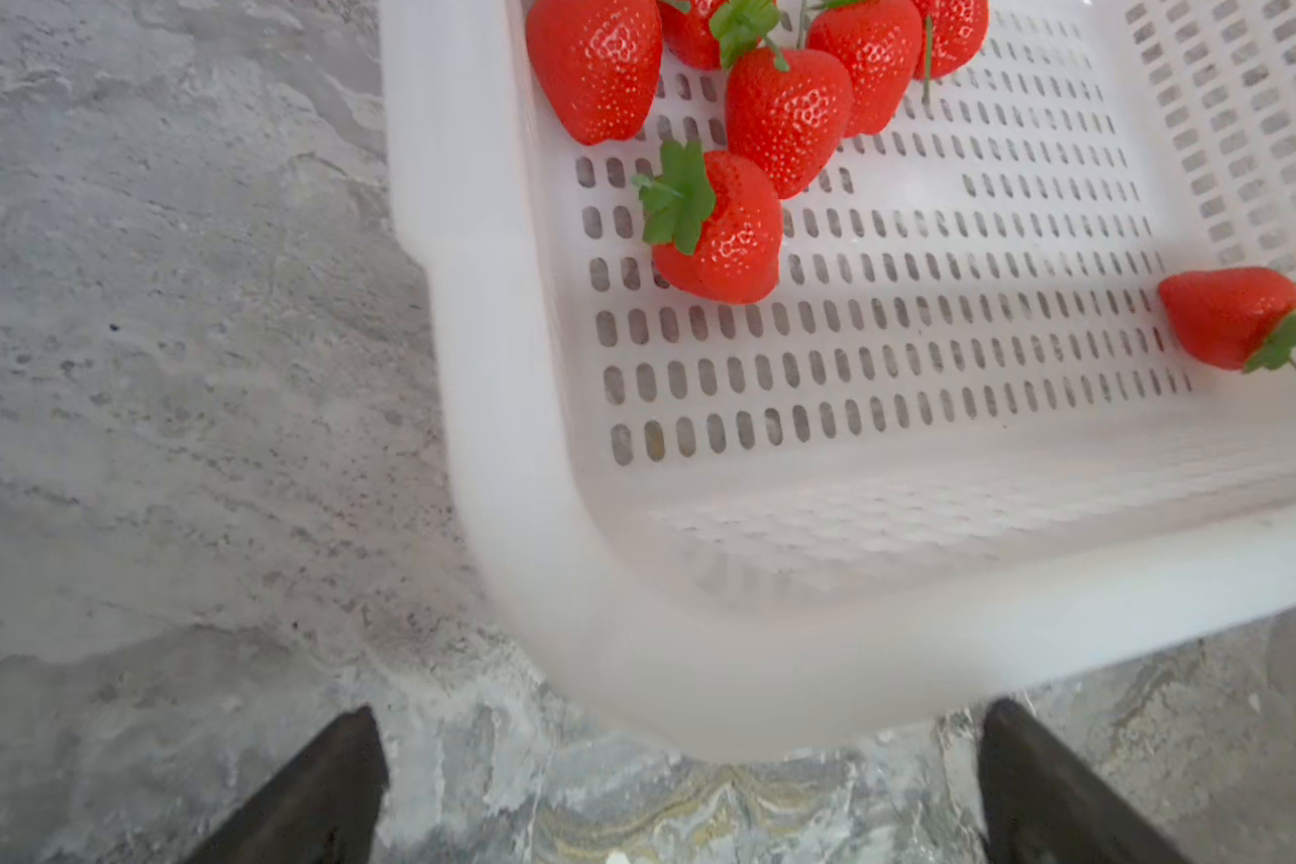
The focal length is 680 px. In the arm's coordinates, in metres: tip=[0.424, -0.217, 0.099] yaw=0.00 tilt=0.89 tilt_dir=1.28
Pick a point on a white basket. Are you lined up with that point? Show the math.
White basket: pixel (698, 479)
Where the gripper would land if lowered straight down: (566, 689)
Offset right in the picture ≈ 0.033 m
Offset up in the picture ≈ 0.049 m
Picture right, in the arm's axes = (cos(yaw), sin(yaw)) = (cos(0.00), sin(0.00)) = (1.000, 0.000)
Picture up, in the arm's axes = (-sin(yaw), cos(yaw)) = (0.000, 1.000)
Move = offset right × picture right + offset up × picture up = 0.033 × (1.000, 0.000) + 0.049 × (0.000, 1.000) = (0.033, 0.049) m
New position = tip + move = (0.424, -0.217) + (0.033, 0.049) = (0.457, -0.168) m
Distance to move = √(0.033² + 0.049²) = 0.059 m
Lined up (within 0.02 m)? 0.059 ≥ 0.02, so no
